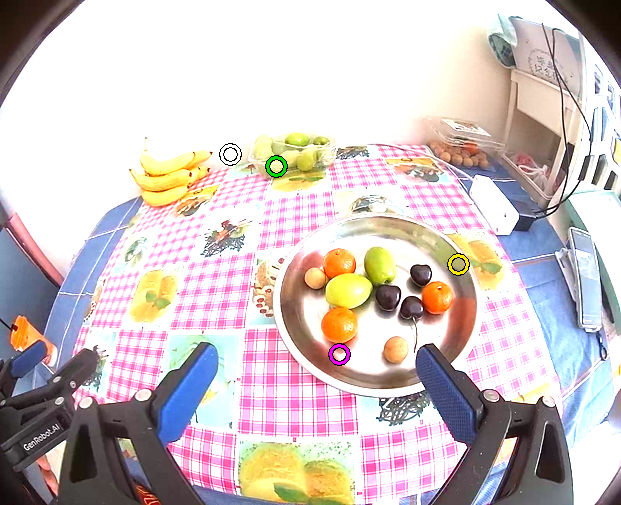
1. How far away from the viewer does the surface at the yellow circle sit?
25.4 centimetres
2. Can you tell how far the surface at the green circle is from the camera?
44.1 centimetres
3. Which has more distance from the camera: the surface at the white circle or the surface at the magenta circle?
The surface at the white circle
